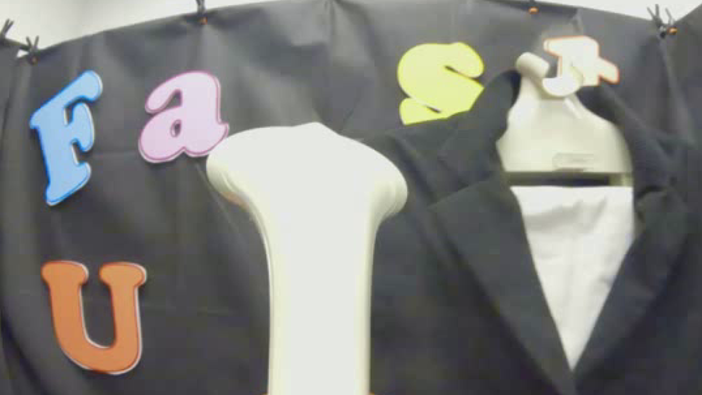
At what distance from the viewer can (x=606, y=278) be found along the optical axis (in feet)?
0.914

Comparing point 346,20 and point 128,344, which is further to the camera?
point 346,20

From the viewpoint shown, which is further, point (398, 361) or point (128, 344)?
point (128, 344)

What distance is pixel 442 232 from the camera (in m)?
0.287

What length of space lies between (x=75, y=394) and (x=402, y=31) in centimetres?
118.2

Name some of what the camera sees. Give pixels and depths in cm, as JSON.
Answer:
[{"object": "dark jacket", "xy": [470, 300], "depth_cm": 27.4}, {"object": "pale mannequin torso", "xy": [560, 132], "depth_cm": 32.6}, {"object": "cream-white garment steamer", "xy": [312, 300], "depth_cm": 11.8}, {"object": "white shirt", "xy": [579, 261], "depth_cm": 28.8}]

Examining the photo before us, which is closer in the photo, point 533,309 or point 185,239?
point 533,309

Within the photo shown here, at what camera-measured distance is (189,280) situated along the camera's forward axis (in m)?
0.745

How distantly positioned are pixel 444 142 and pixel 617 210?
159mm

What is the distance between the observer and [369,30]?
82.5 cm

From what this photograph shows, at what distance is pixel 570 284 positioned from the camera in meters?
0.283

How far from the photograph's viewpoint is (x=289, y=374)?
10.5 centimetres

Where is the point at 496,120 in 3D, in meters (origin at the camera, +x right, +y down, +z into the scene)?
(0.118, -0.073, 0.323)

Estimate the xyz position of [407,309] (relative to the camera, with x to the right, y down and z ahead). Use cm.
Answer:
(4.1, 9.1, 28.8)

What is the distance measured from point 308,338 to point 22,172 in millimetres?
1072

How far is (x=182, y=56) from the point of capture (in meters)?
0.840

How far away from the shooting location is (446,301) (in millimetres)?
281

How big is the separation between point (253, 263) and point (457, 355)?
0.543 meters
